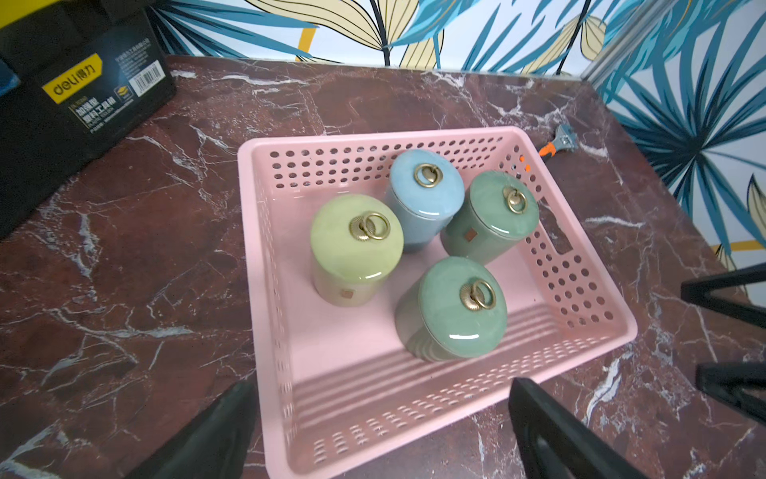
<question>Distance the end effector must still advance to draw even with the olive-green tea canister at (357, 238)? Use cm. Answer in a sentence.</question>
<answer>Along the tool axis, the olive-green tea canister at (357, 238) sits beyond the tool tip by 13.0 centimeters.</answer>
<question>In the gripper frame, how far must I translate up or down so I'm aligned with the blue canister at (427, 190)? Use cm. Answer in a sentence.</question>
<answer>Viewed through the wrist-mounted camera, the blue canister at (427, 190) is displaced vertically from the gripper's boresight by 1.0 centimeters up.</answer>
<question>Find the gripper-frame vertical offset from the pointing axis to the pink basket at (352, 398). Use cm. Answer in a sentence.</question>
<answer>Measured in the wrist cam image, the pink basket's vertical distance from the end effector's aim line is 15.2 centimeters down.</answer>
<question>Is the target, the blue canister at (427, 190), left or right of where the fingers are? Answer in a sentence.</question>
<answer>To grasp the blue canister at (427, 190), the jaws have to slide right.</answer>
<question>What lateral offset do the fingertips have to make up to be aligned with the olive-green tea canister at (357, 238)? Use cm. Answer in a sentence.</question>
<answer>The off-center distance of the olive-green tea canister at (357, 238) from the gripper centerline is 2.0 centimeters to the left.</answer>
<question>please estimate depth for the pink basket
Use cm. Answer in a sentence.</question>
<answer>The pink basket has a depth from the camera of 25.3 centimeters.</answer>
<question>How far does the pink basket sit to either side of the jaws? Use cm. Answer in a sentence.</question>
<answer>Taken left-right from the claw, the pink basket is located 2.8 centimeters to the left.</answer>
<question>How far ahead of your fingertips is the blue canister at (427, 190), counting only the way the gripper faces? Use cm. Answer in a sentence.</question>
<answer>For the fingertips to be even with the blue canister at (427, 190), the arm must advance 18.5 centimeters.</answer>
